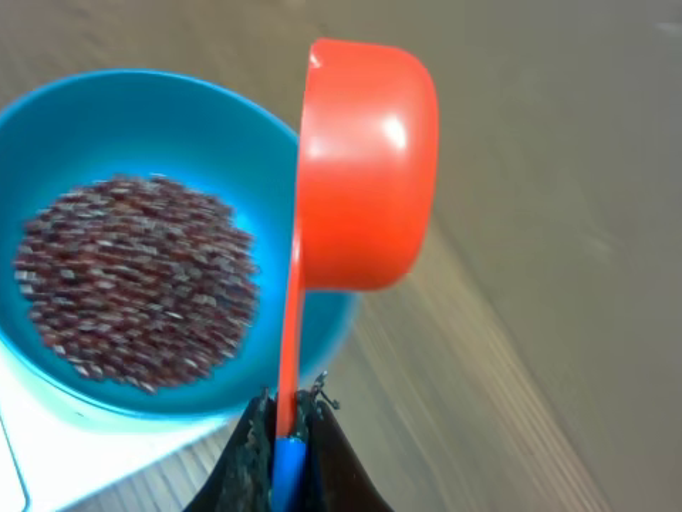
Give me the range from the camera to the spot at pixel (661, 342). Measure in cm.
34.4
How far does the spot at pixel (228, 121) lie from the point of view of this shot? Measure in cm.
24.5
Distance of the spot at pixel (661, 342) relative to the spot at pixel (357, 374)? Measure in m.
0.216
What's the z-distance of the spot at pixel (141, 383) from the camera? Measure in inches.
8.2
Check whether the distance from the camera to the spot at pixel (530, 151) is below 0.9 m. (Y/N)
Y.
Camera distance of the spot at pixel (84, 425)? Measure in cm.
20.5
